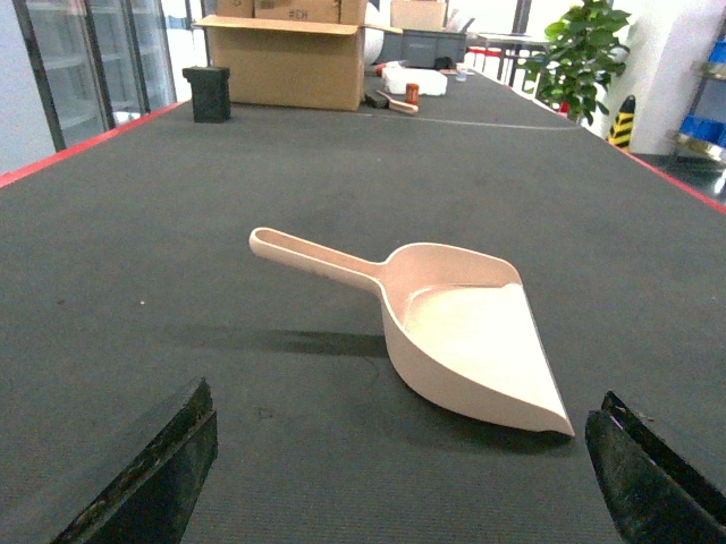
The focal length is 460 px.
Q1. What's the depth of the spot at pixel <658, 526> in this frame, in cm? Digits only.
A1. 7.9

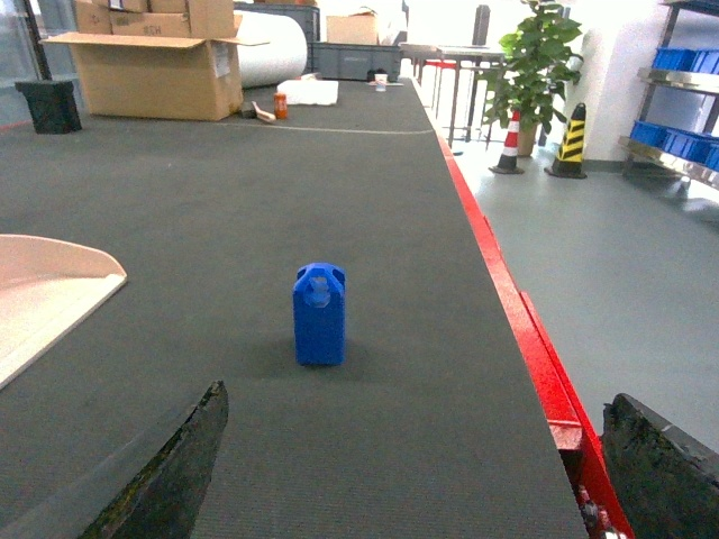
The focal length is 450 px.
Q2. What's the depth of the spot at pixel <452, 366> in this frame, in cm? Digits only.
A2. 43.5

